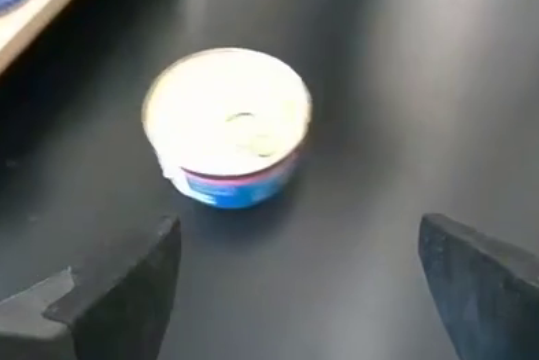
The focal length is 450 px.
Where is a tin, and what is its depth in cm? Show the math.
Pixel: (228, 143)
Edges: (147, 95), (298, 152)
Apparent size = √((298 - 147)² + (152 - 95)²) = 161 px
Actual size ≈ 8.8 cm
Distance = focal length × actual size / apparent size = 450 × 8.8 / 161 = 24.6 cm
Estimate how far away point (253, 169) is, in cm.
22.1
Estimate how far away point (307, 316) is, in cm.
22.5
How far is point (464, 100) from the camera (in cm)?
29.9
